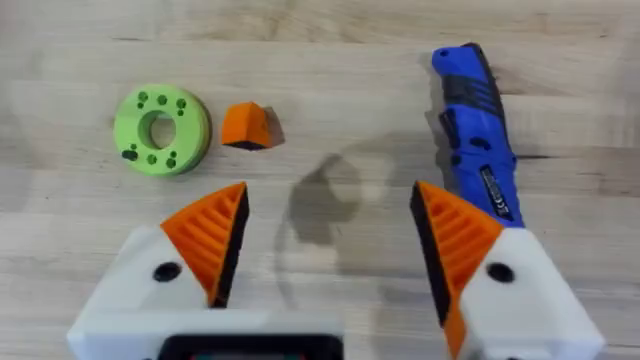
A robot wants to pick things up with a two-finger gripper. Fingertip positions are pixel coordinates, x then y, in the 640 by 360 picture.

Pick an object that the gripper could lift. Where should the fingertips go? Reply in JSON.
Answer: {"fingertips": [[218, 128], [268, 120]]}

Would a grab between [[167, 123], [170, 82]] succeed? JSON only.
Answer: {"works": true}

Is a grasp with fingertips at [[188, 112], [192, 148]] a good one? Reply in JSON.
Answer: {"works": false, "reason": "too_narrow"}

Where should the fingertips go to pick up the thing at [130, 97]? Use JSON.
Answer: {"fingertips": [[167, 129], [178, 78]]}

